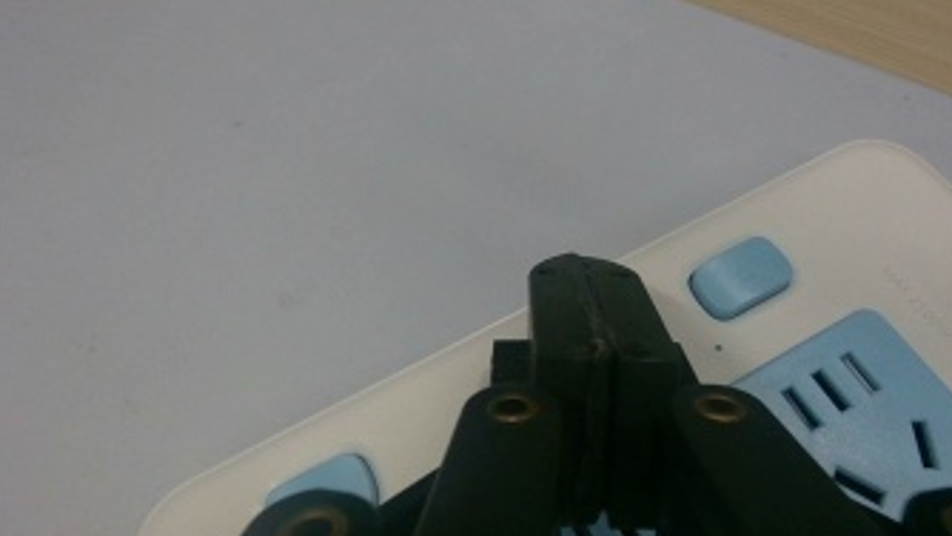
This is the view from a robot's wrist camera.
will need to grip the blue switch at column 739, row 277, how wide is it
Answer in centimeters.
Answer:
1.2 cm
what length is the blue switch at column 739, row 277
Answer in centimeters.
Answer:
1.9 cm
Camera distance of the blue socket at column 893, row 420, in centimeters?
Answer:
10.2 cm
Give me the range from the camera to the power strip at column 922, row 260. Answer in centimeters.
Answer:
11.5 cm
